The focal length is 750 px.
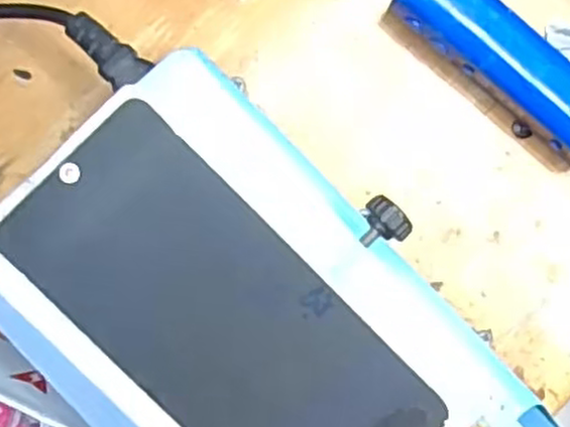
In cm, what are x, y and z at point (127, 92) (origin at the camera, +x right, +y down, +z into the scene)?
(-5.0, -3.9, 24.5)

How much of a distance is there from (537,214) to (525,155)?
3.1cm

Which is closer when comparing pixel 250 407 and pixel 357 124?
pixel 250 407

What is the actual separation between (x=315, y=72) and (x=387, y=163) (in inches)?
2.35

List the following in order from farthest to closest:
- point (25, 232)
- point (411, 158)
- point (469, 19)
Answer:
1. point (411, 158)
2. point (469, 19)
3. point (25, 232)

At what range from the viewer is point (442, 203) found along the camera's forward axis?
0.386 m

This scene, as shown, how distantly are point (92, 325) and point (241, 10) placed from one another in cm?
19.4

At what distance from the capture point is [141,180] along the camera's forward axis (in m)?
0.246

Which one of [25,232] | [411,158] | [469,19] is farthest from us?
[411,158]

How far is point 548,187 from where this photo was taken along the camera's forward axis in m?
0.382

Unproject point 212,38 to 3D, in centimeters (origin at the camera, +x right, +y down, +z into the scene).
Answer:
(-3.6, -8.6, 37.5)

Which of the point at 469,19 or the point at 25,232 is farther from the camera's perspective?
the point at 469,19

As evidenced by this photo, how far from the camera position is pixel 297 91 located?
0.383m

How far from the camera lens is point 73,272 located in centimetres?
24.4

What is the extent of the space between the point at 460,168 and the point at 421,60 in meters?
0.059

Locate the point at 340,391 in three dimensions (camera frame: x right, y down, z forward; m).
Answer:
(0.019, 0.060, 0.251)

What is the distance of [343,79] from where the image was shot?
15.11 inches

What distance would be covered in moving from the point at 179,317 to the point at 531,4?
0.826 feet

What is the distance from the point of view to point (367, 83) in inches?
15.12

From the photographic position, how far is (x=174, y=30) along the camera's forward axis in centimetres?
37.4

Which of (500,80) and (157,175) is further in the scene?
(500,80)

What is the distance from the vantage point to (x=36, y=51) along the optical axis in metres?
0.373

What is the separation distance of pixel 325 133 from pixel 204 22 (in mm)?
81
